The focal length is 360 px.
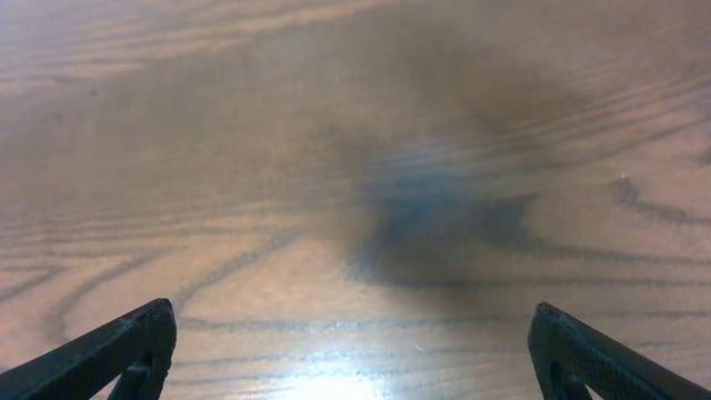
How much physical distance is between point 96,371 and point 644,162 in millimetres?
286

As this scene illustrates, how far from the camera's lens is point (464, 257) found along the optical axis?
22.7 cm

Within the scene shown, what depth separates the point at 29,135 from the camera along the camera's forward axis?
0.327 metres

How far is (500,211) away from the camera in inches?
9.11

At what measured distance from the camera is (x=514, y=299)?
0.704 ft

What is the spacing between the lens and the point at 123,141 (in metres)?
0.305

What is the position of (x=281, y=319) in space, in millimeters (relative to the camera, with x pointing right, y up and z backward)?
(-46, -79, -236)

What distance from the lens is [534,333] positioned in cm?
9.4

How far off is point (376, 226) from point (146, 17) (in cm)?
30.8

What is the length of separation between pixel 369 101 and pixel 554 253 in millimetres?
163

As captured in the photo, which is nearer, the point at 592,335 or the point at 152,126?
the point at 592,335

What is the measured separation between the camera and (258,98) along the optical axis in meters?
0.293

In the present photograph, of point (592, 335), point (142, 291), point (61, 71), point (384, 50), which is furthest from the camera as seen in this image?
point (61, 71)

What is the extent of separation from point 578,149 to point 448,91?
95 mm

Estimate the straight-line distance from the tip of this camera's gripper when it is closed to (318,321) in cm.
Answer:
14.5

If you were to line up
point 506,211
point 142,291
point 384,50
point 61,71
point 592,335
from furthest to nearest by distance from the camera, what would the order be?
point 61,71
point 384,50
point 142,291
point 506,211
point 592,335

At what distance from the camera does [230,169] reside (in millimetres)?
278

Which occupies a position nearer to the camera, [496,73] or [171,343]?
[171,343]

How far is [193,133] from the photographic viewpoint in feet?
0.965

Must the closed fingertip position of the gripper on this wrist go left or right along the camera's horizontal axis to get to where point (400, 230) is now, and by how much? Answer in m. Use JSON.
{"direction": "right", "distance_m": 0.032}

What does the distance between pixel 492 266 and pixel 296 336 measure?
0.432 ft

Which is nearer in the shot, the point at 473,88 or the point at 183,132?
the point at 473,88

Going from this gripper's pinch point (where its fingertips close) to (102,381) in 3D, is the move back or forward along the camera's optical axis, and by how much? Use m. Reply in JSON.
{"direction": "back", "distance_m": 0.025}

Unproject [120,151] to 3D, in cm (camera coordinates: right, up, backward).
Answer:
(-19.6, 4.0, -30.2)

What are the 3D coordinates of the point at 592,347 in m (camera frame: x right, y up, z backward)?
(0.049, -0.030, -0.072)

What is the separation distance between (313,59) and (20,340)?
30.9 cm

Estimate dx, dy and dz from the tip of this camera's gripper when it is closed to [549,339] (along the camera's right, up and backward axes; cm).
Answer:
(4.8, 0.1, 0.8)
